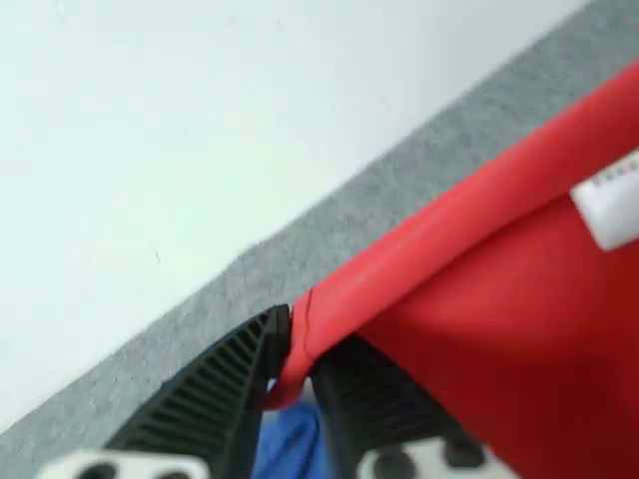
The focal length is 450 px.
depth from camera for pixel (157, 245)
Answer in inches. ~15.6 in
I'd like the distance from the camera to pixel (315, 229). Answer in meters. ~0.377 m
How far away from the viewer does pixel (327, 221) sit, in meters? ~0.373 m
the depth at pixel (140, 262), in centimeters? ~40.5 cm
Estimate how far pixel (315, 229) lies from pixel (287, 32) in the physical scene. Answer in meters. ~0.150 m
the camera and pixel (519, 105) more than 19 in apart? no
